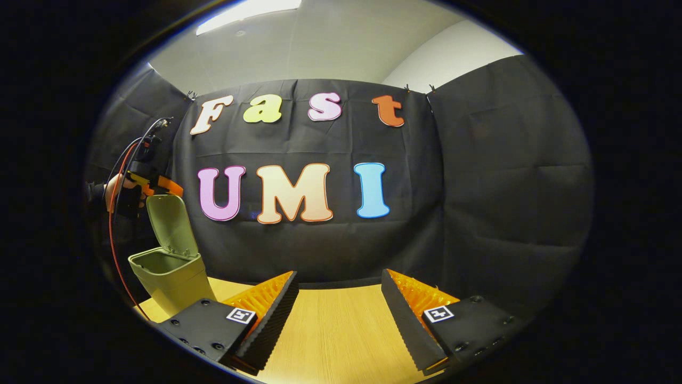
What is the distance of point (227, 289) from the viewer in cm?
59.2

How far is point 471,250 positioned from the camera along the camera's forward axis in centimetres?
72.5

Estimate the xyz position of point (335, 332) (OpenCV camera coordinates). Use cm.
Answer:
(-0.3, 41.6, 39.9)

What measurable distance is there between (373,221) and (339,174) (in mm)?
316

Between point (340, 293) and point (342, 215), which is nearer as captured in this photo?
point (340, 293)

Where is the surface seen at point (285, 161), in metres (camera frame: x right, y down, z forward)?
(-0.254, -0.266, 0.826)

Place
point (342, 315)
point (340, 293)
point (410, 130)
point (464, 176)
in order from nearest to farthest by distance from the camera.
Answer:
point (342, 315) → point (340, 293) → point (464, 176) → point (410, 130)

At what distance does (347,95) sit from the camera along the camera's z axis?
0.89 metres

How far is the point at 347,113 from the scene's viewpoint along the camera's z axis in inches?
34.55

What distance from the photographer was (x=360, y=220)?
85.7cm

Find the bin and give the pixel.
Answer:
(170, 277)

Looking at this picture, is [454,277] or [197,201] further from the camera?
[454,277]

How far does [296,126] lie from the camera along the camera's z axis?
2.776ft

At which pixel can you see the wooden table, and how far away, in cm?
(335, 330), 40.6 cm

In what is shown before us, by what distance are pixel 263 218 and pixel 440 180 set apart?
101.1 centimetres

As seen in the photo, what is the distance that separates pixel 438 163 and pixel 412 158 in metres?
0.20

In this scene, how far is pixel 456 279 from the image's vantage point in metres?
0.79

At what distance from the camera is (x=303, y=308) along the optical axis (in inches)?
20.99

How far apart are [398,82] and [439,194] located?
1.90 metres
